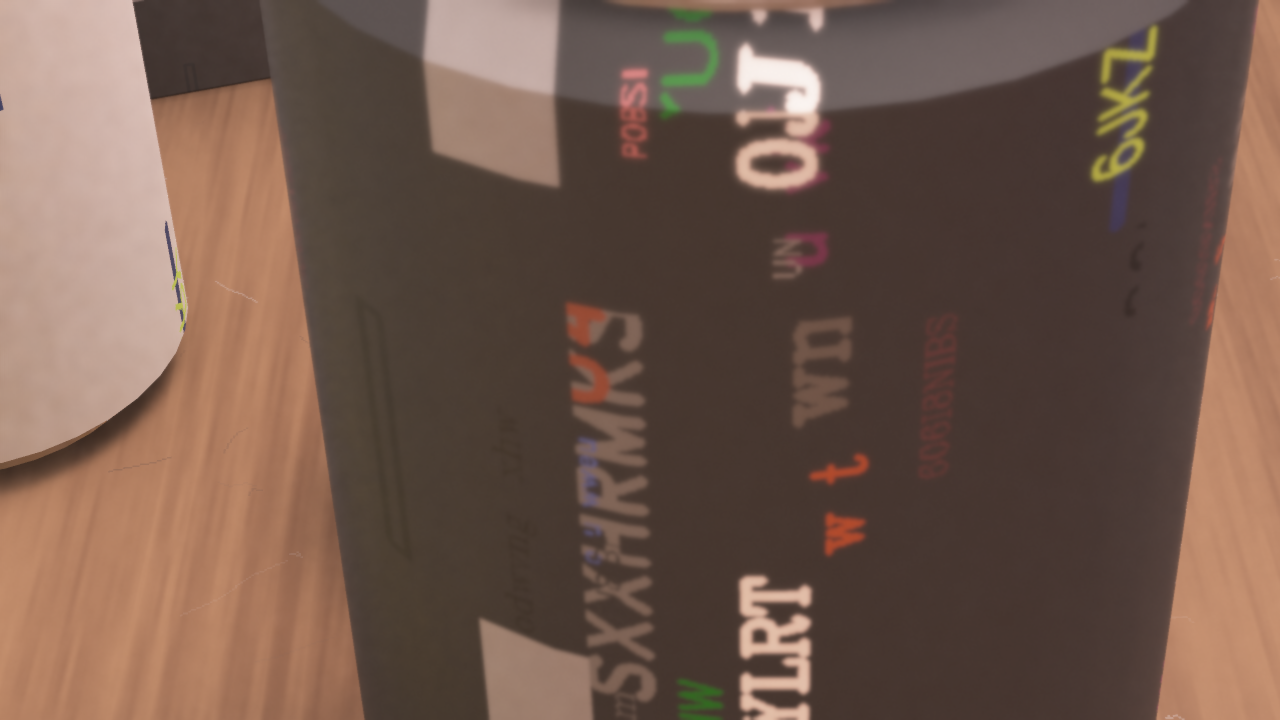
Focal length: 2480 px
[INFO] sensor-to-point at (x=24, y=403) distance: 33.9 cm
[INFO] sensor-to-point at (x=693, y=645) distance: 20.9 cm
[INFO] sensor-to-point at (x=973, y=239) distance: 18.5 cm
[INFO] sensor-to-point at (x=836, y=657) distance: 21.0 cm
